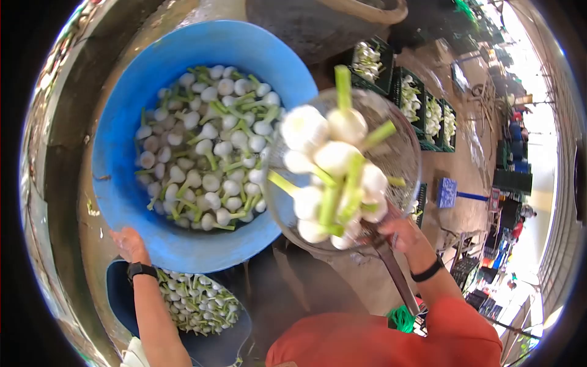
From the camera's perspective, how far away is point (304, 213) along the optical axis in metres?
0.248

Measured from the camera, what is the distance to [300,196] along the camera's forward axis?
249 millimetres

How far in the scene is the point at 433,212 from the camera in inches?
65.25

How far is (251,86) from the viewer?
1.783 ft

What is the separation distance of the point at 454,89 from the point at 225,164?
10.125 ft

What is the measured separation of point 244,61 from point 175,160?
0.372 metres

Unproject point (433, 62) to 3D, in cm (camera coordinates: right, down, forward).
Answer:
(167.3, -153.2, 161.6)

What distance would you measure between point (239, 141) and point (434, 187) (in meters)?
1.952

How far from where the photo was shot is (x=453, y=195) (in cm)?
172.0

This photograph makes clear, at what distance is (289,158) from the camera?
0.843 feet

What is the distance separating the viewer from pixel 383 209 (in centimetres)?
29.8

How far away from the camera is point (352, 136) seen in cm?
24.1

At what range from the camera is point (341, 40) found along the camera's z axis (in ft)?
1.846

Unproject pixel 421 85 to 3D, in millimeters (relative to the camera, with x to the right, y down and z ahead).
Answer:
(967, -785, 1178)

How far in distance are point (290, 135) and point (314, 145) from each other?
0.031 metres

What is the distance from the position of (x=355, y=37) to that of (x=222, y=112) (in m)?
0.561

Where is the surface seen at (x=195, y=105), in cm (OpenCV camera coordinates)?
(-33.9, -23.6, 47.9)

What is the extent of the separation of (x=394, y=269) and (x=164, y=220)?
0.669 metres
